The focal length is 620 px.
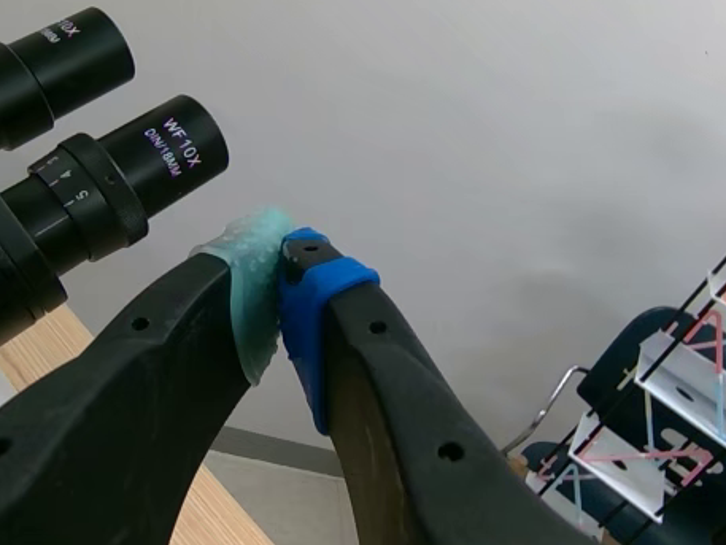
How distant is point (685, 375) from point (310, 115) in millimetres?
685

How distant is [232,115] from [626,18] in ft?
2.124

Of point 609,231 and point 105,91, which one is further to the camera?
point 609,231

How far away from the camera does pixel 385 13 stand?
940 mm

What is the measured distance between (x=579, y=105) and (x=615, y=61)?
88 millimetres

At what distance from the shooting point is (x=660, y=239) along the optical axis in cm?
119.7

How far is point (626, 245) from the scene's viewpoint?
120.5 cm

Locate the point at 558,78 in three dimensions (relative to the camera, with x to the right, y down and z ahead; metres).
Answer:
(0.320, -0.318, 1.014)

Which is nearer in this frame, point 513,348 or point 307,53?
point 307,53

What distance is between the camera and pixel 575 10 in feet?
3.127

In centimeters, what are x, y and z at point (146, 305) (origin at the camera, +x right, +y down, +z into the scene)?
(-3.2, 0.5, 9.2)

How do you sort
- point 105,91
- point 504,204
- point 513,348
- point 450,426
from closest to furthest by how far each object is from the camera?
point 450,426
point 105,91
point 504,204
point 513,348

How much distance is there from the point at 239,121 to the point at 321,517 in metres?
1.043

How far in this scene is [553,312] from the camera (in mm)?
1289

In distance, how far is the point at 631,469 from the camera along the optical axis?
982 mm

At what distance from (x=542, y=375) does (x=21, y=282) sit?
52.59 inches

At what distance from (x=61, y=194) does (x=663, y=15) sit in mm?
1047

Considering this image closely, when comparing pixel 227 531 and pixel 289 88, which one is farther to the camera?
pixel 289 88

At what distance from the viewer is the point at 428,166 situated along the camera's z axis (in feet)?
3.584

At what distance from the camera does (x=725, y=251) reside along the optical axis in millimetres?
1220

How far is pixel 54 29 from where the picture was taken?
19.6 cm

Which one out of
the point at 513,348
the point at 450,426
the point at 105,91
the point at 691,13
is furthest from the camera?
the point at 513,348

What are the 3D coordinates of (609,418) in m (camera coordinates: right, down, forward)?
(0.403, 0.239, 1.047)
